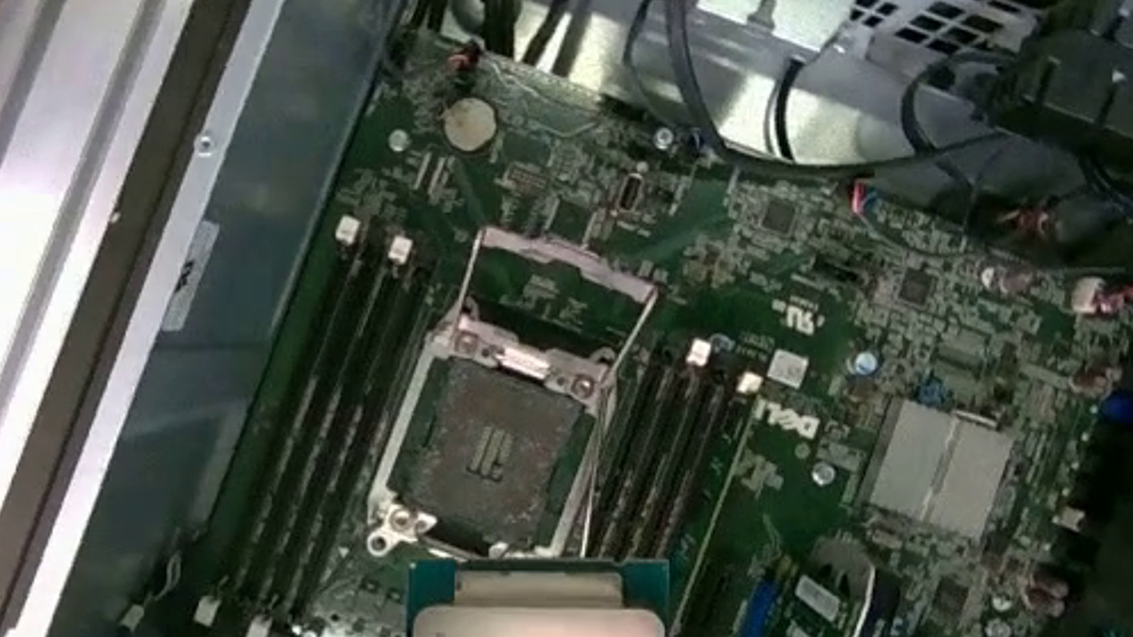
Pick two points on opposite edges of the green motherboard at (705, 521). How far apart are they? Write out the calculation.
Physical size: about 30.9 cm
Edges: (263, 379), (1039, 629)
Size in pixels = sqrt((1039 - 263)^2 + (629 - 379)^2) = 815 px
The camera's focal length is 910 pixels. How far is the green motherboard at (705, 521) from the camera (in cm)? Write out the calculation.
Distance from the camera = focal length * physical size / size in pixels = 910 * 30.9 / 815 = 34.5 cm
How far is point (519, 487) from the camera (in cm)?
34.0
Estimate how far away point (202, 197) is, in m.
0.20
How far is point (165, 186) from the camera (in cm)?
19.6
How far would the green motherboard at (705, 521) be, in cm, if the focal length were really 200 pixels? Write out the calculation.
Distance from the camera = focal length * physical size / size in pixels = 200 * 30.9 / 815 = 7.6 cm
